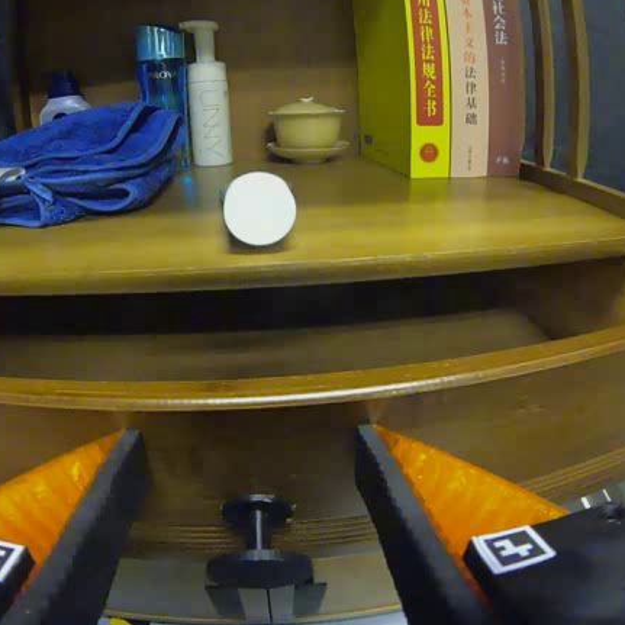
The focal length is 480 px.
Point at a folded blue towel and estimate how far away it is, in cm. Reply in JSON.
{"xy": [64, 166], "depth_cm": 33.1}
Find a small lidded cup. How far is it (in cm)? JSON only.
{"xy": [306, 126], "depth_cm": 48.4}
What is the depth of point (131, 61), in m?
0.53
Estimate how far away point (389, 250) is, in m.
0.24
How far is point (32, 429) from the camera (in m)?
0.14
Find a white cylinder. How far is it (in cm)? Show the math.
Location: (260, 208)
Opposite edges: (222, 211), (296, 211)
Apparent size = 296 − 222 = 74 px
Real size ≈ 3.8 cm
Distance = focal length × real size ÷ apparent size = 480 × 3.8 ÷ 74 = 24.6 cm
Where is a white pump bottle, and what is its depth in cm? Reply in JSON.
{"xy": [209, 97], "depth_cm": 50.5}
